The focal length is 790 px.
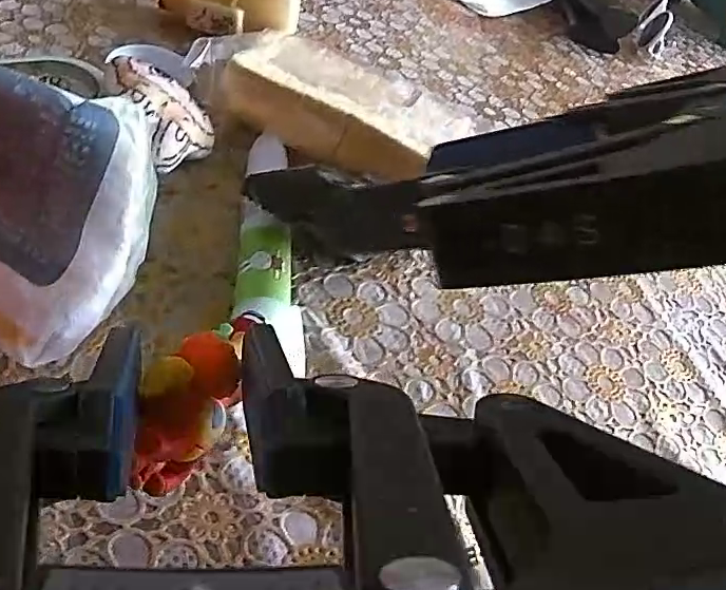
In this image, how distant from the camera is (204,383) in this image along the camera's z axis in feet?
0.467

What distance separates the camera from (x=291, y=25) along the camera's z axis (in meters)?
0.373

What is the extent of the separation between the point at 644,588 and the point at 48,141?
0.180 metres

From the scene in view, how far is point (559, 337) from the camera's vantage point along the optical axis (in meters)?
0.308

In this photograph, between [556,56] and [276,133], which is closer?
[276,133]

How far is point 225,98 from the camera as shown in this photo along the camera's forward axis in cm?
30.3

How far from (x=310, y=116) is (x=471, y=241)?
0.157m

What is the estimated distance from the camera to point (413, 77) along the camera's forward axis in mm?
420

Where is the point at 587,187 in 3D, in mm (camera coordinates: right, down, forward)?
(43, -19, 146)

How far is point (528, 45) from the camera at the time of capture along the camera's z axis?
514 millimetres

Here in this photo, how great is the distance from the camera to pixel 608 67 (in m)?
0.540

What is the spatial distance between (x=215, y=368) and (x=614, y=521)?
0.287ft

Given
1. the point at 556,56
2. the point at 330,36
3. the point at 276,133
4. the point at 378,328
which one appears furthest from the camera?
the point at 556,56

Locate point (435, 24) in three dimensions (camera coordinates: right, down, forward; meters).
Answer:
(0.050, -0.170, 0.489)

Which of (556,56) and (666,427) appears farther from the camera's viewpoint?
(556,56)

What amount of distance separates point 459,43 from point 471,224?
0.347 metres

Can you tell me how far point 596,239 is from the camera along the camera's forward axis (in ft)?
0.489

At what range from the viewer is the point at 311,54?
1.129 ft

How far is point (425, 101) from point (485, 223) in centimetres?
20.1

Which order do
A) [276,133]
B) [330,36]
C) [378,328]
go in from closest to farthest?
[378,328], [276,133], [330,36]

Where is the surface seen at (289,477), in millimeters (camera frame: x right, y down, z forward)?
(-9, 24, 103)

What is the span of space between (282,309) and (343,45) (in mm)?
227
